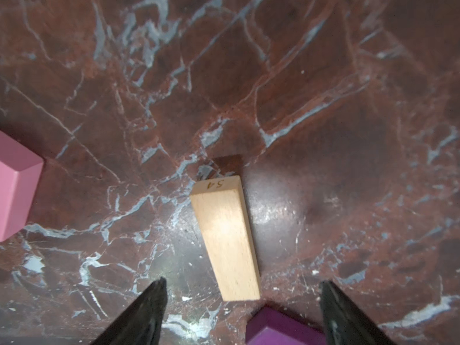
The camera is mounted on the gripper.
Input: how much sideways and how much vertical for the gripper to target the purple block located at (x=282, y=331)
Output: right: 2.9 cm / down: 6.7 cm
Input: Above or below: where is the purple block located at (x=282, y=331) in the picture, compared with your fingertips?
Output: below
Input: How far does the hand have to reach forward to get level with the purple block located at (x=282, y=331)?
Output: 1.7 cm
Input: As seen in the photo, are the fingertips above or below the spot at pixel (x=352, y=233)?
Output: below
